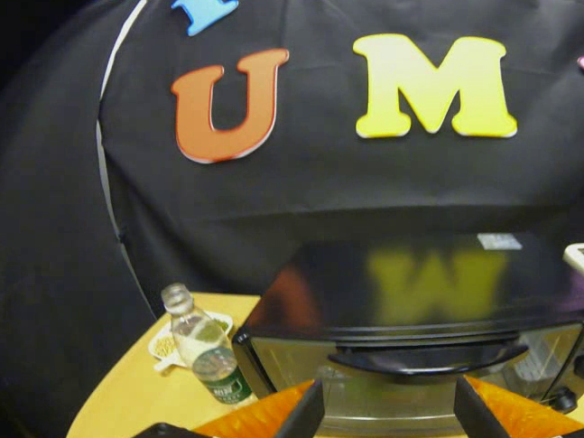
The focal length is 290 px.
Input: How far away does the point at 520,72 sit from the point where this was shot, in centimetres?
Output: 39.3 cm.
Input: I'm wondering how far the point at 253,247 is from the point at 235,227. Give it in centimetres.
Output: 6.9 cm.
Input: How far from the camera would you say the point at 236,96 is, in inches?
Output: 23.8 in.
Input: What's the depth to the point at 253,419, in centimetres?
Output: 9.3 cm.
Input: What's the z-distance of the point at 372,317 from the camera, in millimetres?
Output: 185 mm.
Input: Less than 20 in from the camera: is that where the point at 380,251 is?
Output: Yes.
